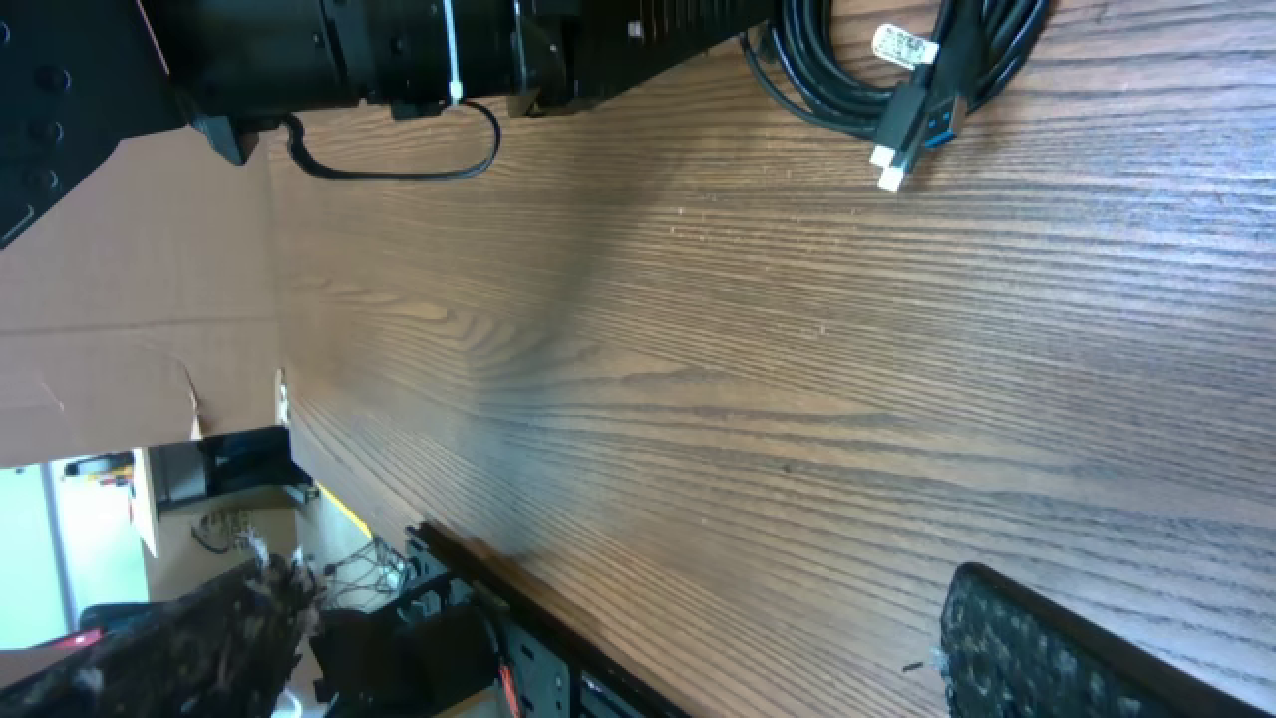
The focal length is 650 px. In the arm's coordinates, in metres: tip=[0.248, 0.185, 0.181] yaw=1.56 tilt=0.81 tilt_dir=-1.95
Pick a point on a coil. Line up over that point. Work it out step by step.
Coil: at (900, 58)
Where the gripper would land: (1012, 394)
Error right in the picture ≈ -0.040 m
Error up in the picture ≈ 0.117 m
Picture right, in the arm's axes = (cos(yaw), sin(yaw)) = (cos(1.56), sin(1.56)) = (0.011, 1.000)
Picture up, in the arm's axes = (-sin(yaw), cos(yaw)) = (-1.000, 0.011)
Move = error right · picture right + error up · picture up = -0.040 · (0.011, 1.000) + 0.117 · (-1.000, 0.011) = (-0.117, -0.039) m
Goal = tip + move = (0.248, 0.185) + (-0.117, -0.039) = (0.131, 0.146) m
Length of the move = √((-0.117)² + (-0.039)²) = 0.123 m
Lined up already (within 0.02 m)? 0.123 ≥ 0.02, so no
